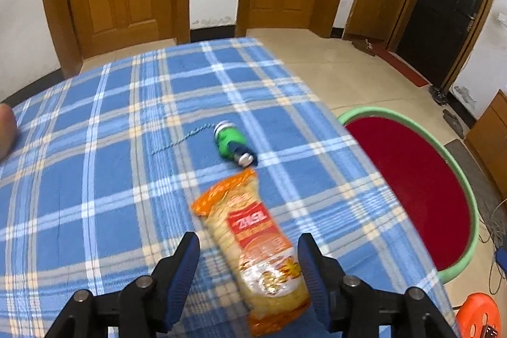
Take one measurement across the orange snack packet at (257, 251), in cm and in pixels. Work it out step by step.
Real size ≈ 3.5 cm
Edge pixels: (229, 265), (286, 238)
Size in the image = √((286 - 229)² + (265 - 238)²) = 63 px
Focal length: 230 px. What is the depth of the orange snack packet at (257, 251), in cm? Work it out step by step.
Depth = focal length × real size / size in the image = 230 × 3.5 / 63 = 12.8 cm
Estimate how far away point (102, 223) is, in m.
0.136
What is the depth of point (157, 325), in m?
0.062
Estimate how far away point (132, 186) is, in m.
0.156
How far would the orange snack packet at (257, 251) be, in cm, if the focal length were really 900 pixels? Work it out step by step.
Depth = focal length × real size / size in the image = 900 × 3.5 / 63 = 50.0 cm
